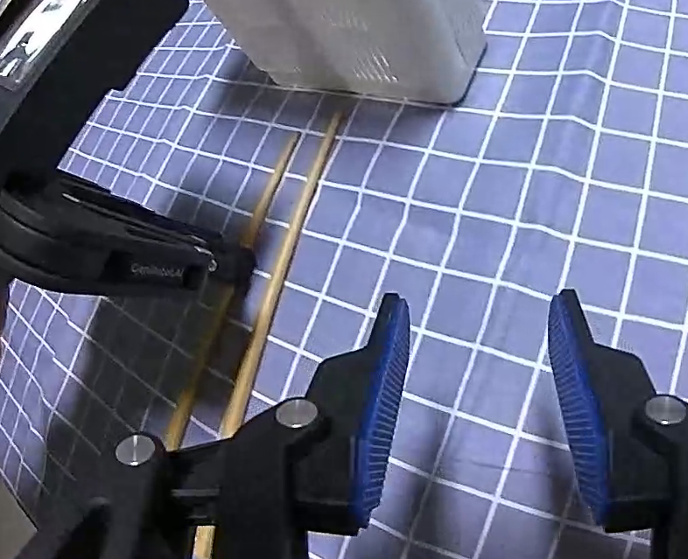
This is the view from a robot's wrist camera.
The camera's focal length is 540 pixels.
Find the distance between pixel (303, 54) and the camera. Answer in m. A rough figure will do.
0.27 metres
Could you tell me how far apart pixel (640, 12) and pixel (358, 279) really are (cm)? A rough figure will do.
20 centimetres
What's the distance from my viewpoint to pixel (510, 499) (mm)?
183 millimetres
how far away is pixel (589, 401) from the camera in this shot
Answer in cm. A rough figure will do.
8 centimetres
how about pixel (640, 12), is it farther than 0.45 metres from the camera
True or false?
false
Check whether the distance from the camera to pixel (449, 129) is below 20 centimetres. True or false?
false
